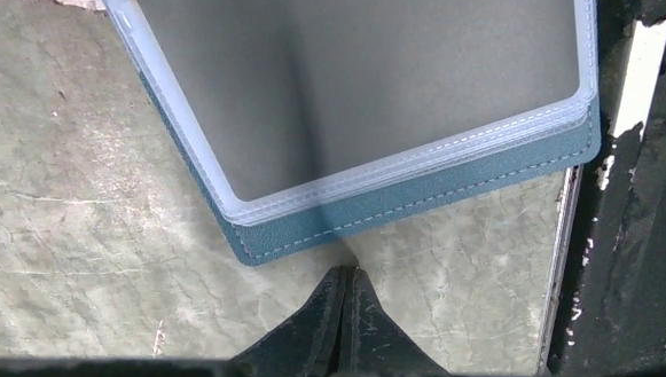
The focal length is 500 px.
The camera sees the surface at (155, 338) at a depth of 15.7 cm.
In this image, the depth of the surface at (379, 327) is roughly 9.3 cm.
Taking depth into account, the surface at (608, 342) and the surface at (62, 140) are 18.5 cm apart.
